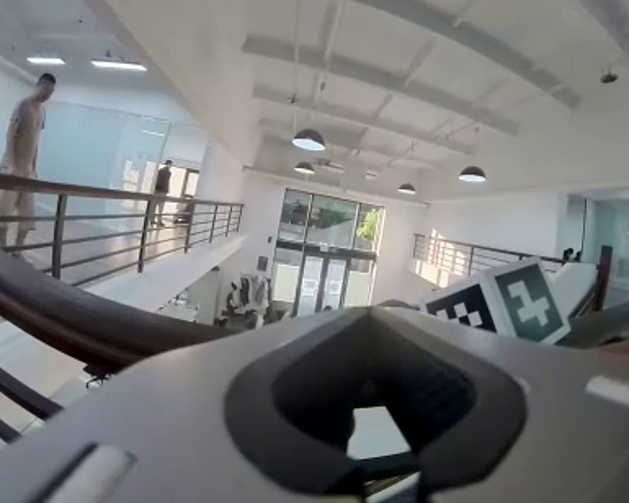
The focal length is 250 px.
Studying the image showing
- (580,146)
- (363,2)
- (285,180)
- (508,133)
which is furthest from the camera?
(285,180)

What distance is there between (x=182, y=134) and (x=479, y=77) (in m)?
5.55

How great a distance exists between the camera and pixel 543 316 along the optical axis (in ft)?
0.41

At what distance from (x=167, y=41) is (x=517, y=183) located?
5.82 meters

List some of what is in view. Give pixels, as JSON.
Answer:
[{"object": "handrail", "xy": [13, 289]}]

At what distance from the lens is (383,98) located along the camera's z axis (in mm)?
3953

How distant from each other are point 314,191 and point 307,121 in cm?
199.9

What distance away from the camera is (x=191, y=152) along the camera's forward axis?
4586mm

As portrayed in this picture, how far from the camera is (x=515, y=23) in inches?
56.56

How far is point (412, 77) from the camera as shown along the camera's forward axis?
3146mm

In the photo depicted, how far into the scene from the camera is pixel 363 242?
23.352 ft

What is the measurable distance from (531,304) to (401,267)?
24.061 ft

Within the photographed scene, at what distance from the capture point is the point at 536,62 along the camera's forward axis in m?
1.84

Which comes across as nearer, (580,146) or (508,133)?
(580,146)

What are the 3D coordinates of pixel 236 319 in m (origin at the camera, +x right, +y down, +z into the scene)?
(-2.366, 2.065, 7.727)

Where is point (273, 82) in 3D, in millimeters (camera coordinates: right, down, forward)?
(-945, -3250, 4221)

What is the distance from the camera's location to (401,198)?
21.936 ft

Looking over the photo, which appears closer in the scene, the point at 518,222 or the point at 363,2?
the point at 363,2
